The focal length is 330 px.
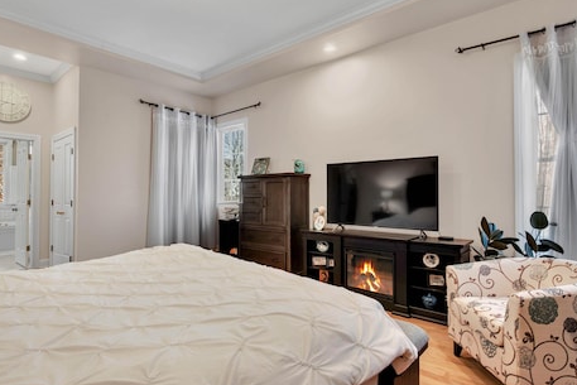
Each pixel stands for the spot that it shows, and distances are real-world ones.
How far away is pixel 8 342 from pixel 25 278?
85cm

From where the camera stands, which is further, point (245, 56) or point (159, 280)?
point (245, 56)

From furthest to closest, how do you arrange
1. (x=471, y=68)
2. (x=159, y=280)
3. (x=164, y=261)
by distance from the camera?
(x=471, y=68)
(x=164, y=261)
(x=159, y=280)

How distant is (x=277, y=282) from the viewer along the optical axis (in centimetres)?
165

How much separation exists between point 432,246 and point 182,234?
343 centimetres

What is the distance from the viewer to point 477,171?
313 cm

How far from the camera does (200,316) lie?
47.3 inches

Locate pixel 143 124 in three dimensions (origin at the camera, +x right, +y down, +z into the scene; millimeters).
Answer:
(-2092, -970, 4604)

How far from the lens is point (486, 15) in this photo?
3.13 m

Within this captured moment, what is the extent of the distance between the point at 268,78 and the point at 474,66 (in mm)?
2577

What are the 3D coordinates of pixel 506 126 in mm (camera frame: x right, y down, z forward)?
(1905, -570, 3001)

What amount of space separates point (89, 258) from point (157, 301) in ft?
11.0

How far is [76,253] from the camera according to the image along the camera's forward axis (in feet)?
12.9

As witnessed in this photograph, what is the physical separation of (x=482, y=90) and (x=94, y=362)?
11.6ft

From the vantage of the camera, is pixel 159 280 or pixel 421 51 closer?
pixel 159 280

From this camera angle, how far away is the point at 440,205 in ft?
10.9

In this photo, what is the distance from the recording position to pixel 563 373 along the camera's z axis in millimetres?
1726

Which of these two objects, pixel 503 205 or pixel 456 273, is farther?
pixel 503 205

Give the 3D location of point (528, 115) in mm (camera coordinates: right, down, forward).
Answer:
(2022, -647, 2912)

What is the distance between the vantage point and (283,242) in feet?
13.3

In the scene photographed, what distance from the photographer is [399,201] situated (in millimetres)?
3350

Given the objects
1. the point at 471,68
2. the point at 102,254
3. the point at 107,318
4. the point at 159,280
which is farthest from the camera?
the point at 102,254

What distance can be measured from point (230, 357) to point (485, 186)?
9.74 feet
